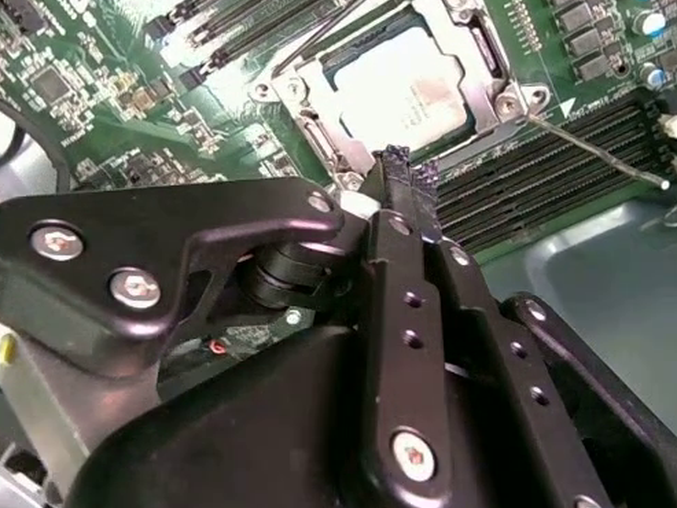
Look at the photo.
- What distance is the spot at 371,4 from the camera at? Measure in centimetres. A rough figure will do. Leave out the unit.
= 19
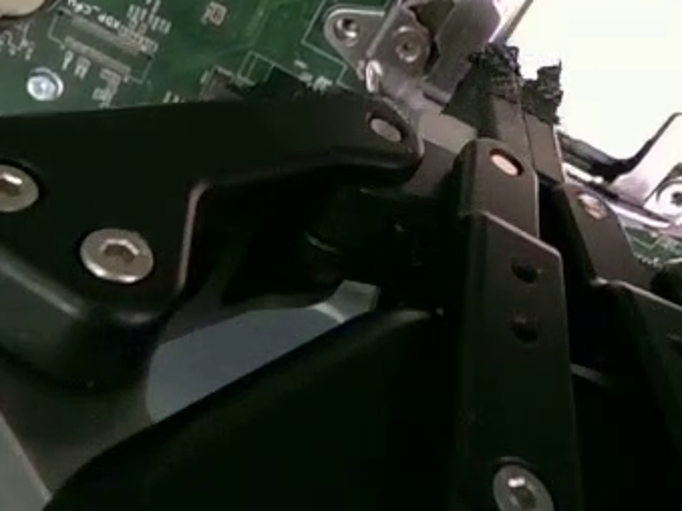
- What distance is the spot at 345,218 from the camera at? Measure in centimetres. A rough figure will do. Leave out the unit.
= 11
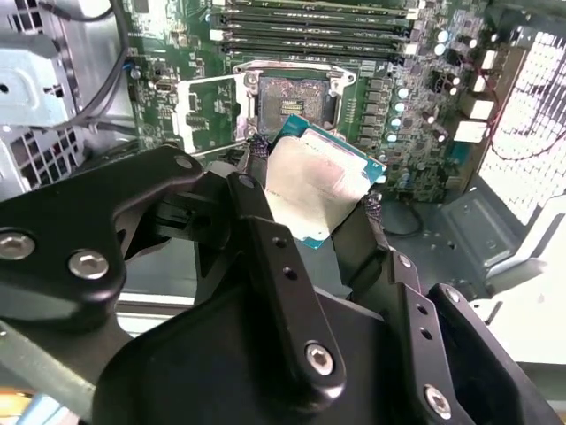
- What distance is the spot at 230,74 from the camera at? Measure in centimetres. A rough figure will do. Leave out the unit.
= 29
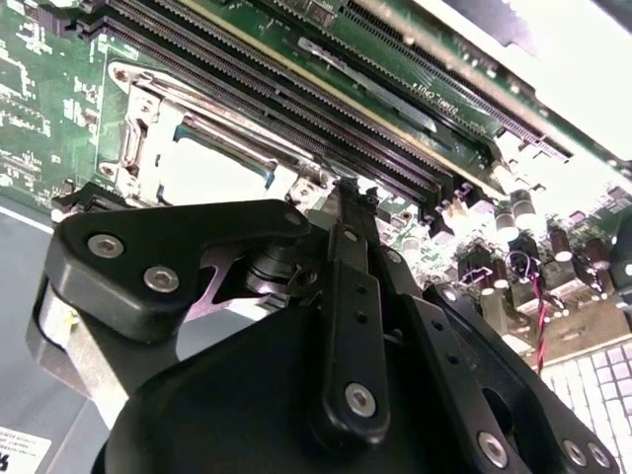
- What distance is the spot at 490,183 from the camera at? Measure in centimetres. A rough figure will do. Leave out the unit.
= 12
